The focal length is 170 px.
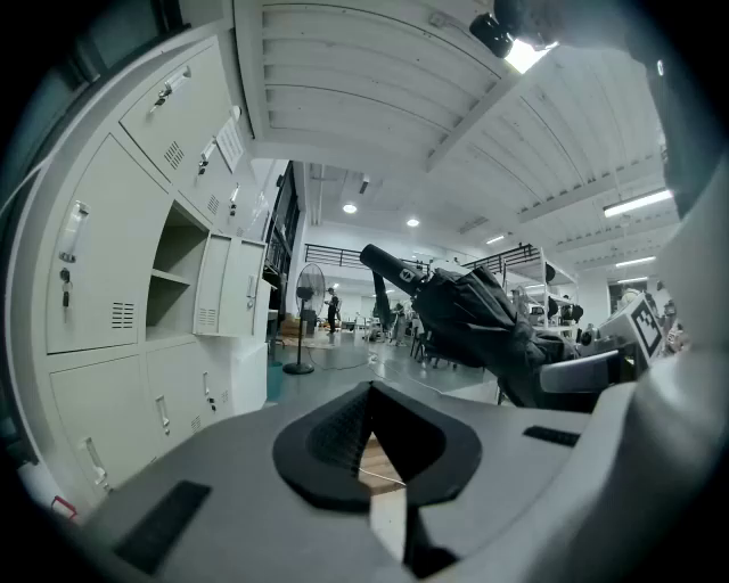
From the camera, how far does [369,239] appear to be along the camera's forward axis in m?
6.500

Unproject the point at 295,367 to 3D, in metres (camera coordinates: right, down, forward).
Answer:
(-0.925, 0.976, 2.046)

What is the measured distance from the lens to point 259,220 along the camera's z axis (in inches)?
43.86

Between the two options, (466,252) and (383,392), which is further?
(466,252)

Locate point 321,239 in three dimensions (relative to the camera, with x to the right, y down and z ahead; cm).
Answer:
(-171.3, -202.8, 630.1)

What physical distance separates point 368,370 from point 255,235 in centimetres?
225.3

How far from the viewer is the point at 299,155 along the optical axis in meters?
1.492

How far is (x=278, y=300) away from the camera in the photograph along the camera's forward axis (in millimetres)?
2419

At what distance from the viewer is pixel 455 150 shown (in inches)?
54.58

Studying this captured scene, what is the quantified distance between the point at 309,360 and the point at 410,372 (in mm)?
1602

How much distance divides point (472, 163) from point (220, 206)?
7.757 ft

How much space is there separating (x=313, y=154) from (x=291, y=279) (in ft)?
14.856

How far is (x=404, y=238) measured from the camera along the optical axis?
6.544m

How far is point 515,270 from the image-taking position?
2086 millimetres

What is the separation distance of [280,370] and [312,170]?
18.227 ft

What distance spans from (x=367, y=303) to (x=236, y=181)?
527.4 cm

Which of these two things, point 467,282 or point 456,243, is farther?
point 456,243

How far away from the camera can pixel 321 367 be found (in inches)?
91.81

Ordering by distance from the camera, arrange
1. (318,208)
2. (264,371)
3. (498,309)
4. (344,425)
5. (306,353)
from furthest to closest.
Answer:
1. (318,208)
2. (306,353)
3. (264,371)
4. (498,309)
5. (344,425)

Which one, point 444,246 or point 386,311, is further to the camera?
point 444,246

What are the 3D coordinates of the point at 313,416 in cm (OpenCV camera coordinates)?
(-2.3, 5.4, 6.4)

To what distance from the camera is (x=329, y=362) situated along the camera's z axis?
259.0cm

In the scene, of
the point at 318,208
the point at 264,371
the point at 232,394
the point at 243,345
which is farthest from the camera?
the point at 318,208
